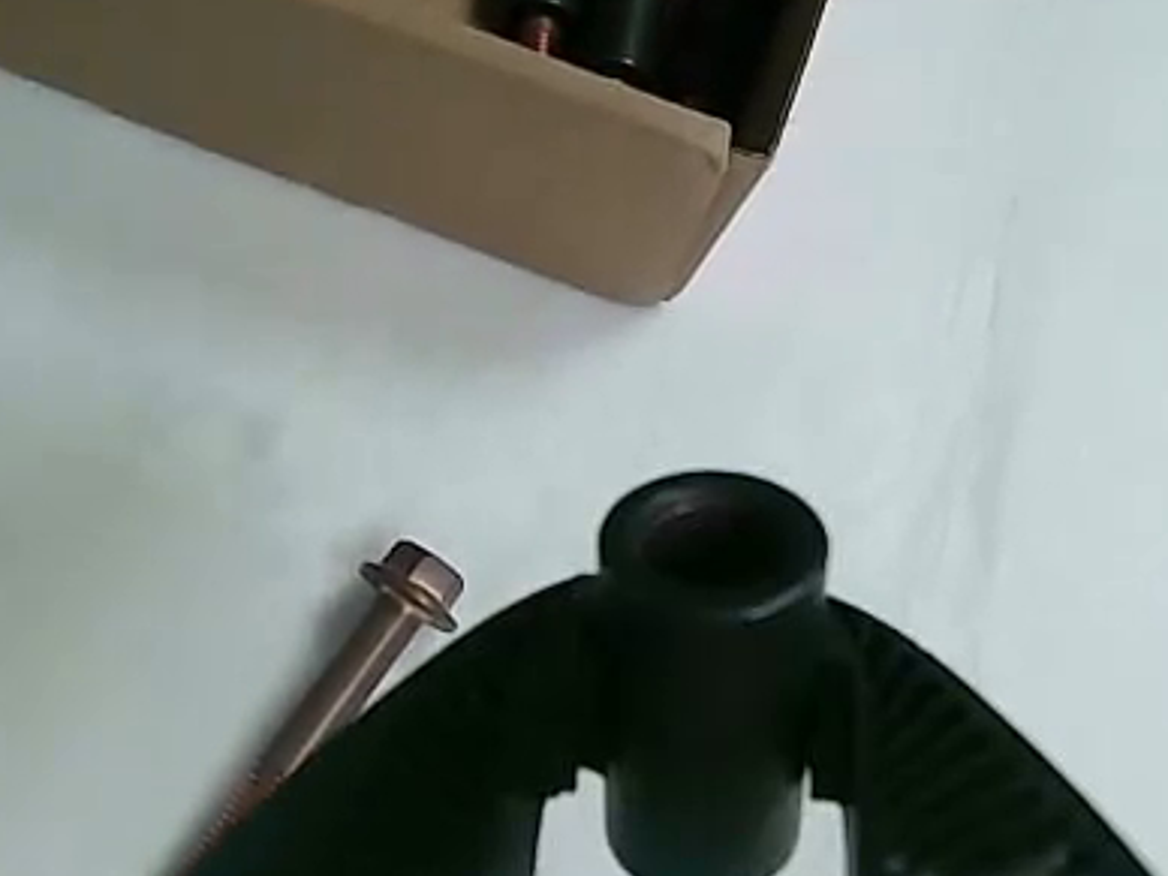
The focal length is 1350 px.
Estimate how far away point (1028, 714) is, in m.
0.276
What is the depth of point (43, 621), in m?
0.236
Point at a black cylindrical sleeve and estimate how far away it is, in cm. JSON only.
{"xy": [711, 618], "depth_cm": 11.3}
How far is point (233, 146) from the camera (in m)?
0.270
